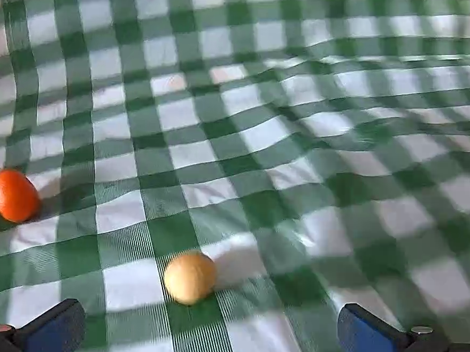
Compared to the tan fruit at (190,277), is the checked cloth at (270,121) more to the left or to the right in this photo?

right

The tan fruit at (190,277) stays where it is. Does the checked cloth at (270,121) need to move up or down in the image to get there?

down

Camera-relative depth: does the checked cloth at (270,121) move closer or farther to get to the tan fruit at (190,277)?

closer

